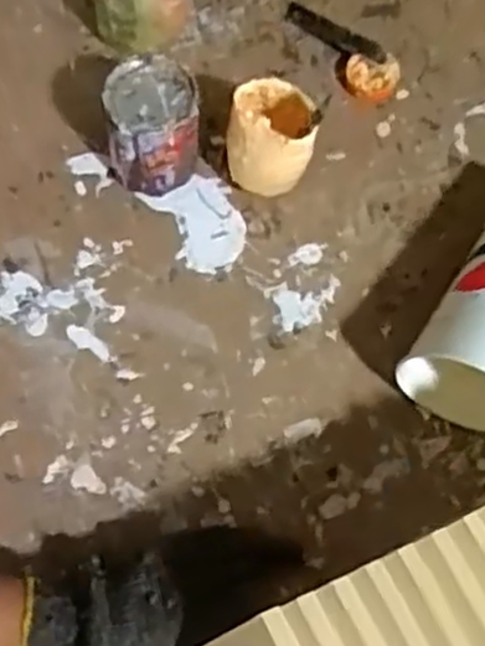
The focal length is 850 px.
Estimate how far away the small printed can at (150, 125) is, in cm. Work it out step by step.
Opposite edges: (149, 54), (149, 196)
Real size ≈ 9.9 cm
Size in pixels = 196 - 54 = 142 px
Depth = focal length * real size / size in pixels = 850 * 9.9 / 142 = 59.3 cm
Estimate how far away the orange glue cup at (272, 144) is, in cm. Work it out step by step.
Opposite edges: (272, 77), (272, 197)
Real size ≈ 8.4 cm
Size in pixels = 197 - 77 = 120 px
Depth = focal length * real size / size in pixels = 850 * 8.4 / 120 = 59.5 cm
